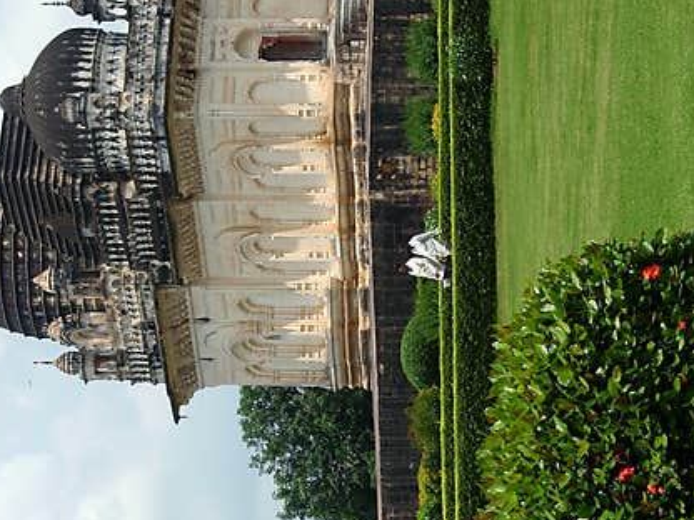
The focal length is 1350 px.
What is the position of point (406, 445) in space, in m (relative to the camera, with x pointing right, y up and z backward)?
(1.62, -5.10, -36.86)

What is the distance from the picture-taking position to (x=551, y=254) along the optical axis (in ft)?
81.6

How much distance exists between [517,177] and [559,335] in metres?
16.5

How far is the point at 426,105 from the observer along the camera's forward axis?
34.9 m

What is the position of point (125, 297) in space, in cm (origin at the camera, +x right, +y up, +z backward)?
(-614, -105, -3755)

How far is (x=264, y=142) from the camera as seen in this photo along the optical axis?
37.8 m

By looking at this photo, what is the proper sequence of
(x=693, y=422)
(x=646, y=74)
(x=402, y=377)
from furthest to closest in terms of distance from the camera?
(x=402, y=377) → (x=646, y=74) → (x=693, y=422)

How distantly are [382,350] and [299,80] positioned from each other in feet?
25.6

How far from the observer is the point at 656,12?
65.6 ft

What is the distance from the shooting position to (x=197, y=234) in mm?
38382

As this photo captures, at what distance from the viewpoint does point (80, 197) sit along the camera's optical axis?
123 ft

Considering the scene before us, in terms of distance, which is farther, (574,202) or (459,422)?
(459,422)

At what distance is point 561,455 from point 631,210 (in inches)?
371

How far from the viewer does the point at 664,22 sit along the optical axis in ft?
64.4

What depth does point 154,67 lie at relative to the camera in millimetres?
36724

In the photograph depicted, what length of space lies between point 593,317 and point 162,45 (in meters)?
26.6

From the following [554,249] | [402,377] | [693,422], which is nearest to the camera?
[693,422]

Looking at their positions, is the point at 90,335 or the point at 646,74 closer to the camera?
the point at 646,74

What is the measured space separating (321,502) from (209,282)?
22759mm

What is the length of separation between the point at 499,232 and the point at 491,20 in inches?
211

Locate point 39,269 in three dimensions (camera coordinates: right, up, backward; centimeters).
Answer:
(-933, -29, -4101)

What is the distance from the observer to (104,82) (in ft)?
120

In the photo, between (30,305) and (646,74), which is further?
(30,305)
